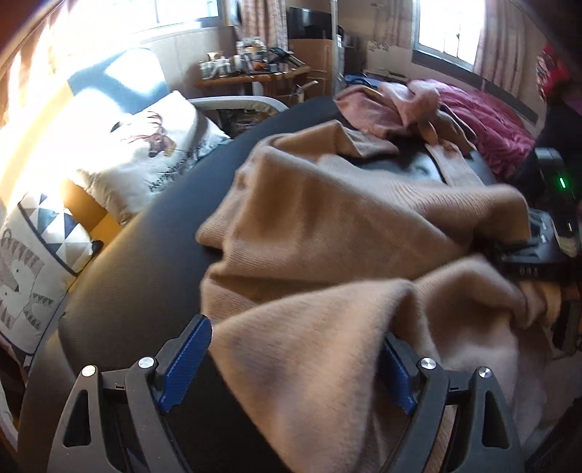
From the lens, the black table at (146, 247) is about nine inches away.
From the lens, the spot at (242, 411) is about five inches away.
From the lens, the spot at (308, 240) is about six inches away.
From the lens, the spot at (390, 339) is about three inches away.
From the lens, the spot at (278, 116) is about seventeen inches away.
From the lens, the spot at (177, 353) is about three inches away.
